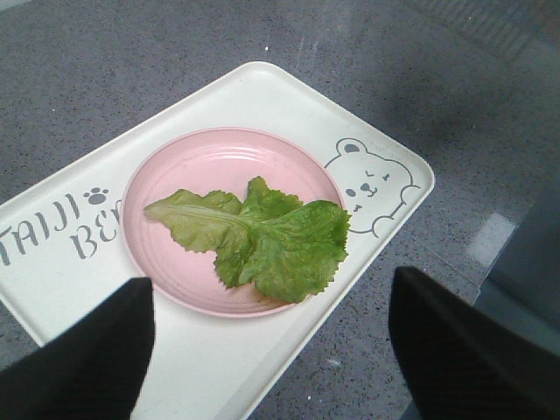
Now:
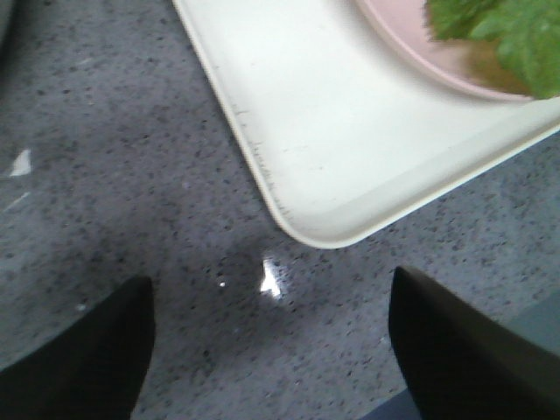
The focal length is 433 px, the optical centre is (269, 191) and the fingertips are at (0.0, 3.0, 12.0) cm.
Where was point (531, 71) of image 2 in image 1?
[288, 286]
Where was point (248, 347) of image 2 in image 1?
out of view
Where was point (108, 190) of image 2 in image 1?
out of view
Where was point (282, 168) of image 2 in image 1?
out of view
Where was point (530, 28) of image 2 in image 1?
[277, 261]
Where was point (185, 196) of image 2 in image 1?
out of view
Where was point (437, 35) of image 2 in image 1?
[228, 285]
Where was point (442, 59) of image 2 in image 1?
[240, 297]
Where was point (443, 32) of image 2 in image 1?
[230, 283]
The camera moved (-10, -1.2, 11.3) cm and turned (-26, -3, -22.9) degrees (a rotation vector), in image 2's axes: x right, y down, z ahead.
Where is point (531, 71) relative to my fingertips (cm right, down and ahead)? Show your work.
Match in image 1: (288, 286)
Lens distortion: small
With the camera's turn undone = (288, 286) rotated by (26, 3, 22.9) degrees = (311, 96)
Disparity in x = 311 - 531 = -220 px
Pixels from centre = 311 - 269 = 42 px
Depth = (focal length · move right - pixels from centre · move ahead) / disparity = (433 · (-10) - 42 · 11.3) / (-220) = (-4330 - 474.6) / (-220) = -4804.6 / (-220) = 21.8 cm
Right of the camera = (x - centre x) · depth / focal length = (531 - 269) · 21.8 / 433 = 13.2 cm
Down from the camera = (y - centre y) · depth / focal length = (71 - 191) · 21.8 / 433 = -6.0 cm
From the fingertips = (right, down, depth) - fingertips = (13.2, -6.0, 21.8) - (0.0, 3.0, 12.0) = (13.2, -9.0, 9.8) cm
Would the fingertips close on that exact spot? no
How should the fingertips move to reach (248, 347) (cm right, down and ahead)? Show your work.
Match in image 1: out of view, so can't triangulate
Estimated depth ≈ 20.6 cm
Right of the camera = (x - centre x) · depth / focal length = (248 - 269) · 20.6 / 433 = -1.0 cm
Down from the camera = (y - centre y) · depth / focal length = (347 - 191) · 20.6 / 433 = 7.4 cm
From the fingertips = (right, down, depth) - fingertips = (-1.0, 7.4, 20.6) - (0.0, 3.0, 12.0) = (-1.0, 4.4, 8.6) cm
Would the fingertips close on that exact spot? no
